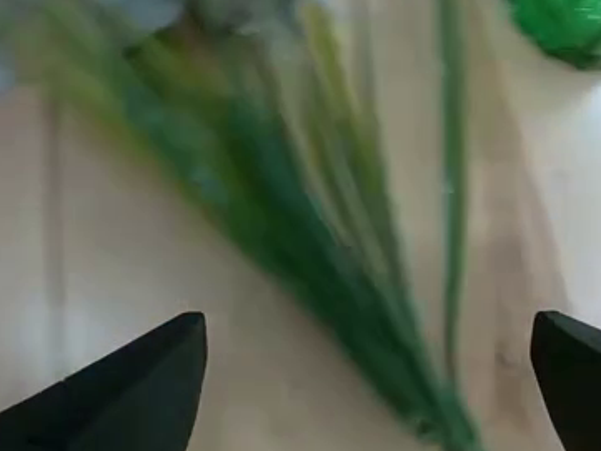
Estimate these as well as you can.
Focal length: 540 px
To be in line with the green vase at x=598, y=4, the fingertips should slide 6.8cm right.
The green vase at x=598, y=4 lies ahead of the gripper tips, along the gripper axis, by 7.7cm.
